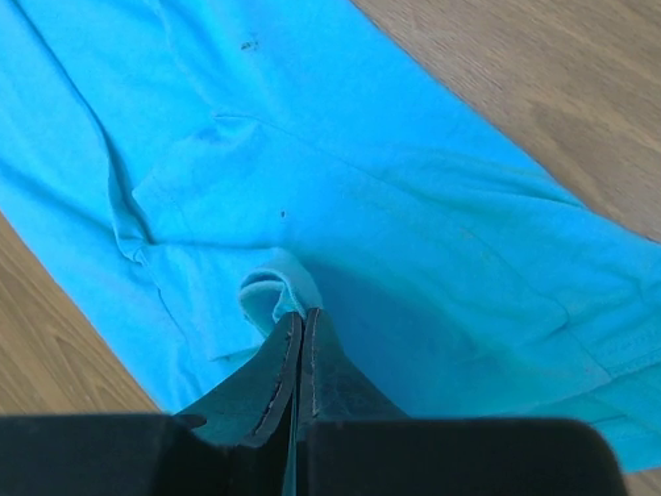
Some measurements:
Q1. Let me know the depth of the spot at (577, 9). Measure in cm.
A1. 20.7 cm

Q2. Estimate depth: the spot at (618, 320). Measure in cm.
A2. 19.8 cm

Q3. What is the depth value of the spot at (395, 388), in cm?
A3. 24.0 cm

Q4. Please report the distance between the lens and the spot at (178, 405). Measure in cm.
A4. 28.8 cm

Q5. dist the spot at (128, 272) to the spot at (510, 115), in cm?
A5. 21.8 cm

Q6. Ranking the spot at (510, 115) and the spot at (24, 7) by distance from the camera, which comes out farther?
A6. The spot at (24, 7)

